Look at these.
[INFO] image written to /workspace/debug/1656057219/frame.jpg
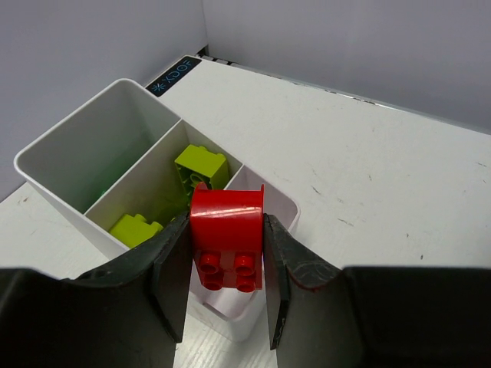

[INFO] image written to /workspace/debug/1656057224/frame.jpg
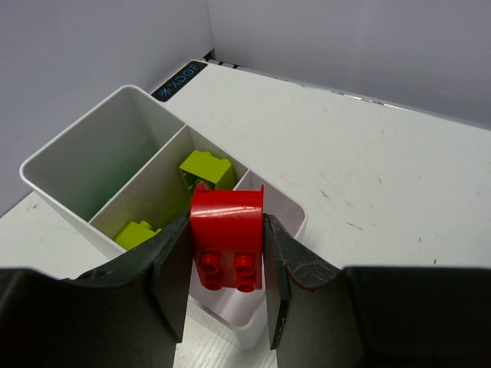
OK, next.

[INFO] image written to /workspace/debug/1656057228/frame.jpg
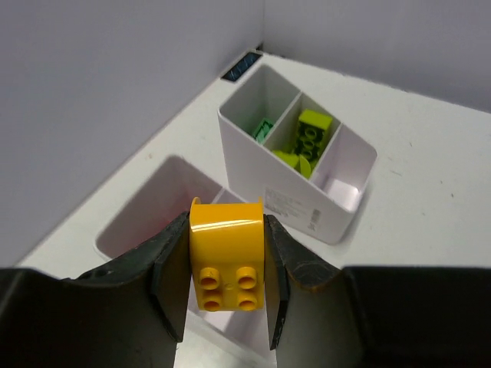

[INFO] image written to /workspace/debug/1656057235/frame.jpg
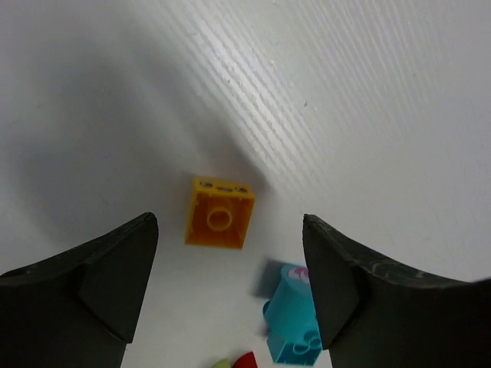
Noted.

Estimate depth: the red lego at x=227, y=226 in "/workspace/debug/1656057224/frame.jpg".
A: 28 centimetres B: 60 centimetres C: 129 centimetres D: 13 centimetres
D
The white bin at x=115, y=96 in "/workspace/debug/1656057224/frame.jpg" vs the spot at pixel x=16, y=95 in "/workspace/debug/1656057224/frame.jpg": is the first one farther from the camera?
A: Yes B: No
B
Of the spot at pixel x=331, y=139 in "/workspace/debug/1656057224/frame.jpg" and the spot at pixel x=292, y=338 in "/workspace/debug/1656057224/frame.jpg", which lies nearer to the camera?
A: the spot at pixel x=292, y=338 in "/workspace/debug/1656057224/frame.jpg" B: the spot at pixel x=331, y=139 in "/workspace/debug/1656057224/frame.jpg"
A
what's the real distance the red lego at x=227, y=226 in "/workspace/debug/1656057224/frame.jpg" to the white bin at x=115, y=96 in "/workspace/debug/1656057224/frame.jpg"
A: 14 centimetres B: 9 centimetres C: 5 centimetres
A
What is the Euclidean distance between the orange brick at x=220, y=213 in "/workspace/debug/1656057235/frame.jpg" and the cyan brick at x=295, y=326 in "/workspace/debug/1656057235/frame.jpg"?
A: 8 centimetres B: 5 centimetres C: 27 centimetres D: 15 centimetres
A
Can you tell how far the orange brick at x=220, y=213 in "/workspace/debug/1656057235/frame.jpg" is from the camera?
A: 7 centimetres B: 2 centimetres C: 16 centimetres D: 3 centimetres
C
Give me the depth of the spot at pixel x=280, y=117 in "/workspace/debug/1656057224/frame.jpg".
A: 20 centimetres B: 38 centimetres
B
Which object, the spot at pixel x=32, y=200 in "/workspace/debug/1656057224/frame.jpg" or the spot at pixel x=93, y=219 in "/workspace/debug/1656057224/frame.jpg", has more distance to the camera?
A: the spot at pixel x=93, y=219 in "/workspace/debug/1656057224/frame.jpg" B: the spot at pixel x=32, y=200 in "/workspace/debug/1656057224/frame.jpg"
B
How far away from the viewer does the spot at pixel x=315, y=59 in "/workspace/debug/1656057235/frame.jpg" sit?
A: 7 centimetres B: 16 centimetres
B
